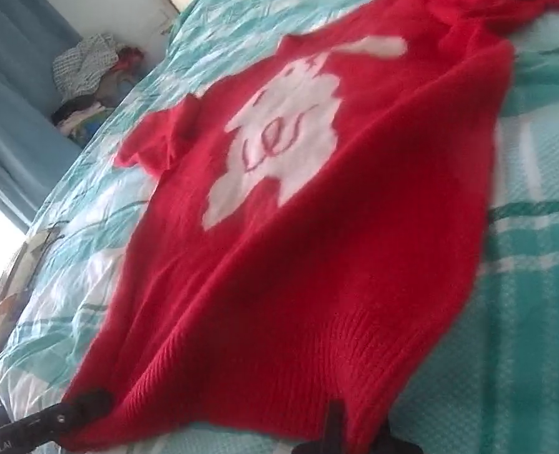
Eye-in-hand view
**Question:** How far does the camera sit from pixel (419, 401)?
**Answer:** 4.0 in

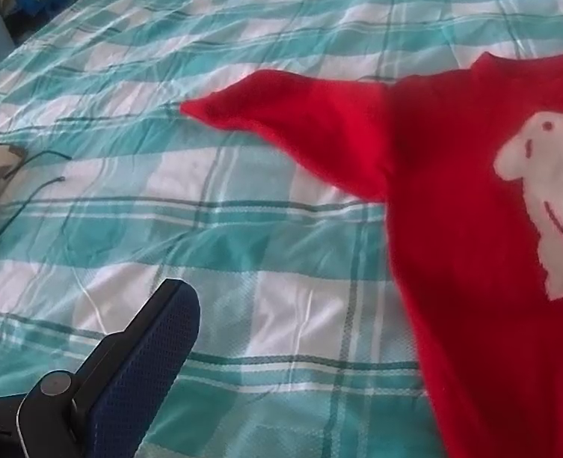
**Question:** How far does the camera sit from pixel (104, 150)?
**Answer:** 23.0 in

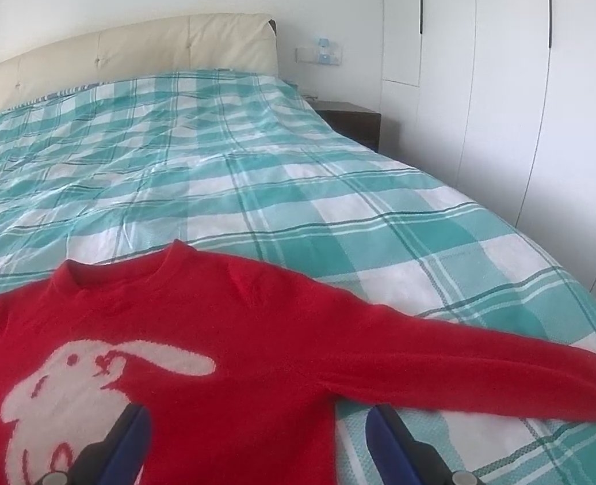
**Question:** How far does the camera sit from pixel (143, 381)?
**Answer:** 9.2 in

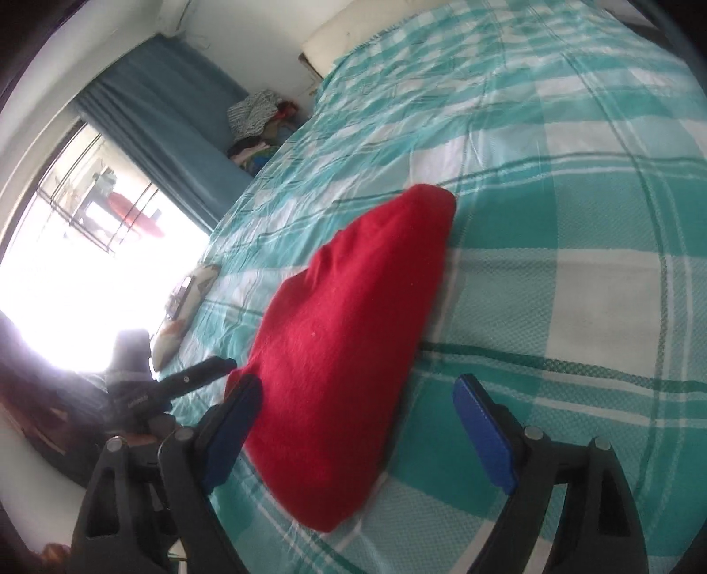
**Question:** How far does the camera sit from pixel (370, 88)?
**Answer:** 32.7 in

